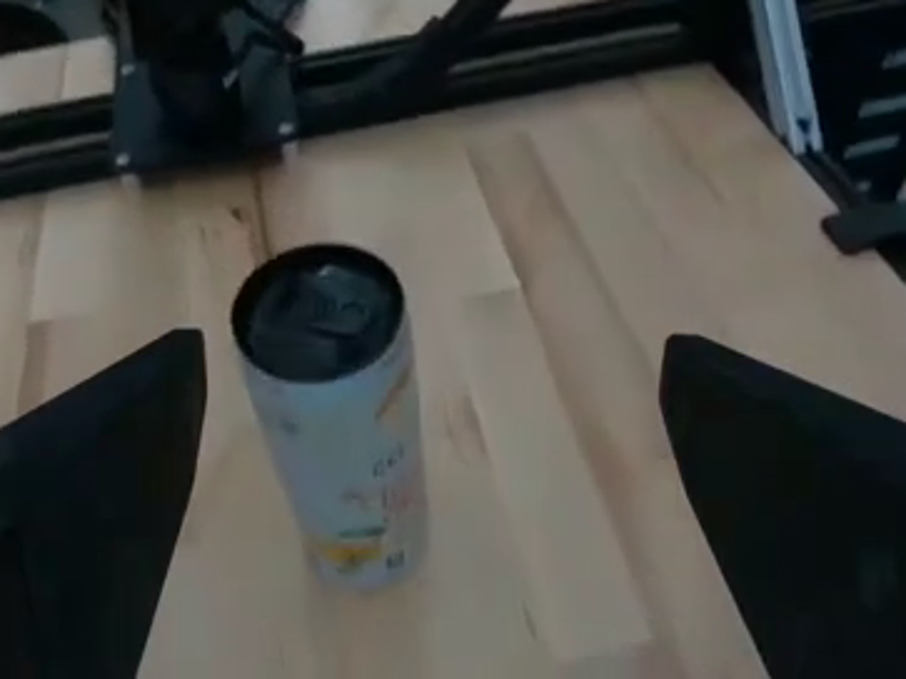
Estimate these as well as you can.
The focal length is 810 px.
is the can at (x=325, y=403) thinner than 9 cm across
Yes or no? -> yes
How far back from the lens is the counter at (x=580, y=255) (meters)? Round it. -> 0.46
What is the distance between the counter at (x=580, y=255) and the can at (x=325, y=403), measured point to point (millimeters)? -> 259
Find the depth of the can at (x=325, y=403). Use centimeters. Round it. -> 24
